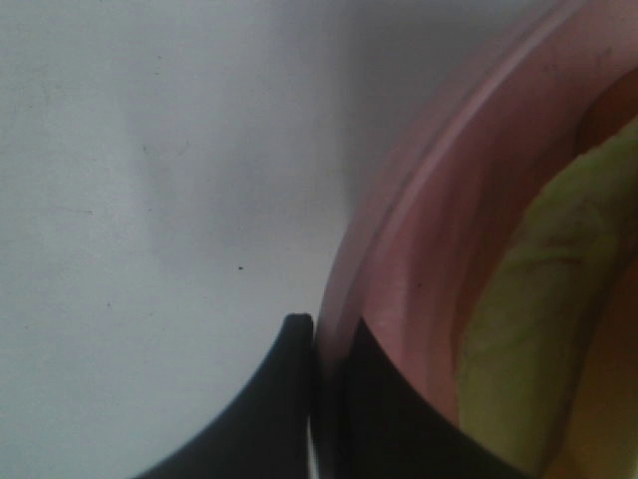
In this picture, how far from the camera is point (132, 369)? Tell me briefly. Depth: 195 millimeters.
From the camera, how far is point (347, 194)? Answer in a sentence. It's about 193 millimeters away.
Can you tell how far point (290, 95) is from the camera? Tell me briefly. 180 millimeters, roughly.
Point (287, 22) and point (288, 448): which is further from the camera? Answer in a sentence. Point (287, 22), it's more distant.
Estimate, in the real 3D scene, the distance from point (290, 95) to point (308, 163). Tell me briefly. About 26 millimeters apart.
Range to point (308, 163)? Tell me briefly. Maybe 188 millimeters.
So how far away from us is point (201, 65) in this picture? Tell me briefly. Maybe 172 millimeters.
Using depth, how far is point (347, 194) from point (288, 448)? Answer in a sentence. That's roughly 134 millimeters.
